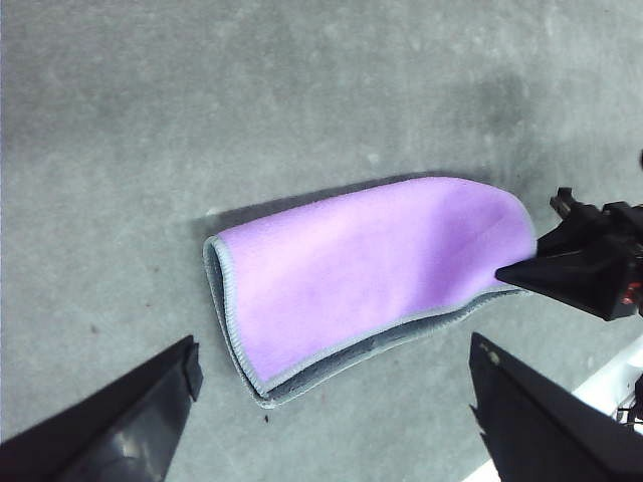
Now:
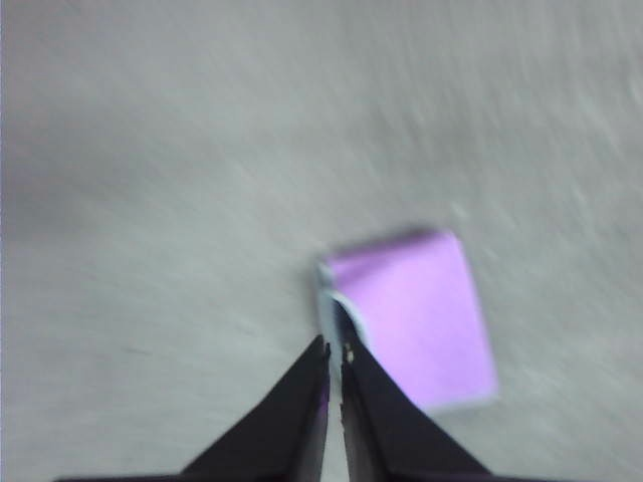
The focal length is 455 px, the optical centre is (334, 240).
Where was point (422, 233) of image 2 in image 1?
[328, 184]
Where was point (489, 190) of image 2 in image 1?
[402, 130]
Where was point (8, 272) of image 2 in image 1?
out of view
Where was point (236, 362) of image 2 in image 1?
[84, 372]
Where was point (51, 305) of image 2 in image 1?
out of view
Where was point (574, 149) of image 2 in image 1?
[486, 84]
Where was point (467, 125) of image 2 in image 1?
[382, 45]
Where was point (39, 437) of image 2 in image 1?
out of view
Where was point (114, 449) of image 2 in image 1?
out of view
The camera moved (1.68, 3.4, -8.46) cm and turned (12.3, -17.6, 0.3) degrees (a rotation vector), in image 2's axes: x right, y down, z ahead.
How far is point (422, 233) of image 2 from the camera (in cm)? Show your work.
Same point in image 1: (328, 184)
Lens distortion: small
With the camera's turn undone = (328, 184) rotated by (-12.3, 17.6, -0.3) degrees = (472, 282)
Parallax in x = 472 - 422 = 50 px
Pixels from centre = 472 - 334 = 138 px
Depth = (focal length * move right - pixels from centre * move ahead) / parallax = (455 * 1.68 - 138 * (-8.46)) / 50 = (764.4 - (-1167.48)) / 50 = 1931.88 / 50 = 38.6 cm
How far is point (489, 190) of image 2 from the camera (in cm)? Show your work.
Same point in image 1: (402, 130)
Lens distortion: small
With the camera's turn undone = (402, 130) rotated by (-12.3, 17.6, -0.3) degrees = (552, 224)
Parallax in x = 552 - 489 = 63 px
Pixels from centre = 552 - 334 = 218 px
Depth = (focal length * move right - pixels from centre * move ahead) / parallax = (455 * 1.68 - 218 * (-8.46)) / 63 = (764.4 - (-1844.28)) / 63 = 2608.68 / 63 = 41.4 cm
